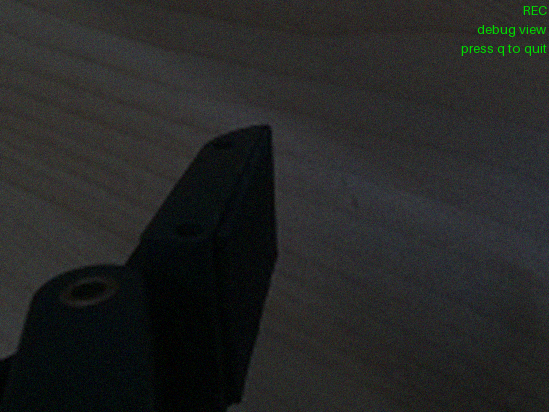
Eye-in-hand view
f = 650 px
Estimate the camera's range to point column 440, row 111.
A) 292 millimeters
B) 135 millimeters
B) 135 millimeters
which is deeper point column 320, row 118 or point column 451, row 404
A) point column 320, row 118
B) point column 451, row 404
A) point column 320, row 118
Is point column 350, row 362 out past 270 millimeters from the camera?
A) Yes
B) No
B) No
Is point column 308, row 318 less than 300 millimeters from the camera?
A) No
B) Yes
B) Yes
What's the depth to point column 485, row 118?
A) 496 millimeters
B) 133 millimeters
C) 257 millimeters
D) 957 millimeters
B) 133 millimeters
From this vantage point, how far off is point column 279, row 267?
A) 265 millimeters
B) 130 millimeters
B) 130 millimeters
